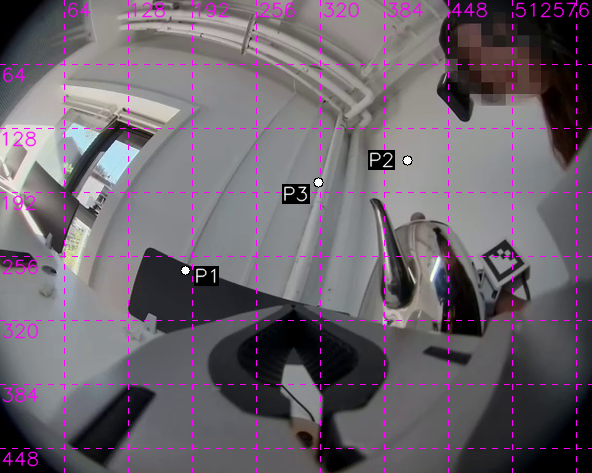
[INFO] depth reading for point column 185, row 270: 387 millimetres
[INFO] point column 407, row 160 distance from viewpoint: 918 millimetres
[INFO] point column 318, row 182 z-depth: 1009 millimetres
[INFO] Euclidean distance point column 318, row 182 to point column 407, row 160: 756 millimetres
